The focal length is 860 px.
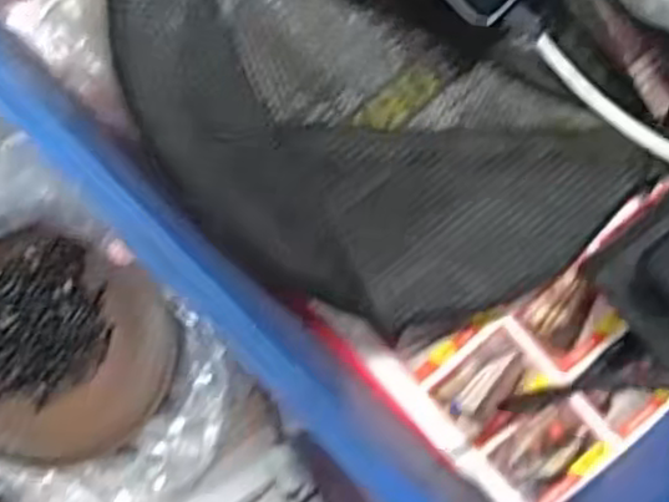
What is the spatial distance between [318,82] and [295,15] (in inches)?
1.35

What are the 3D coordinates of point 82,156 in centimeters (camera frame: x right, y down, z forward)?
(-11.4, -4.4, 39.0)

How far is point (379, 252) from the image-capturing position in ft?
1.382

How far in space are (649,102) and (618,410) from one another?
0.163 metres

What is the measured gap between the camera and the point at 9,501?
1.487ft

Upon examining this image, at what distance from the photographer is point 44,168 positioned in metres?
0.391

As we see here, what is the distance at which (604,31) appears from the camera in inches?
16.50

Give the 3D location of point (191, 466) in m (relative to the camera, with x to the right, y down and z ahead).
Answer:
(-0.070, 0.105, 0.439)

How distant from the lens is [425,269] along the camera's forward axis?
42.3 cm

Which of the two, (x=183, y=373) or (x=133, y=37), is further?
(x=183, y=373)

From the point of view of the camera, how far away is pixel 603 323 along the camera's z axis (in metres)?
0.452

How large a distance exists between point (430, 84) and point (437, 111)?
0.014 metres

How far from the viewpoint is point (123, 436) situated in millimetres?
430

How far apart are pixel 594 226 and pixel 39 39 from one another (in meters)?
0.283

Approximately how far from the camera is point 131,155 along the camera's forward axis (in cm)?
39.6

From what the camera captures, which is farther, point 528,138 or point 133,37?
point 528,138

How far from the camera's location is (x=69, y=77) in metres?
0.407

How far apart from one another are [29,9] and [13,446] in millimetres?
209

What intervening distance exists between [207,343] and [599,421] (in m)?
0.208

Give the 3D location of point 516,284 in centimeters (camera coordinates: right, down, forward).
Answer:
(9.1, 1.6, 42.8)
